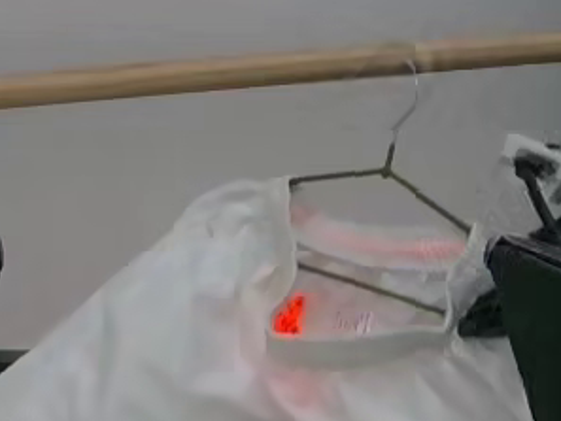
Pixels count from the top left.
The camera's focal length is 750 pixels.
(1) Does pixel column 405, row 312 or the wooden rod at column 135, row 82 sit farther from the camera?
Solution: The wooden rod at column 135, row 82.
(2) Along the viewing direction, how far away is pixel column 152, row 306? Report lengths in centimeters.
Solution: About 49.7 cm.
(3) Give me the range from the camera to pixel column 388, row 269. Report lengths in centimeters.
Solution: About 50.7 cm.
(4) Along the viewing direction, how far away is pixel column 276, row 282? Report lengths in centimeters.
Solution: About 50.0 cm.
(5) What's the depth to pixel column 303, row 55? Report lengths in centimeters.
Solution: About 59.4 cm.
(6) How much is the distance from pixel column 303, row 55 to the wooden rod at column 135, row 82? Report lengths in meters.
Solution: About 0.138 m.
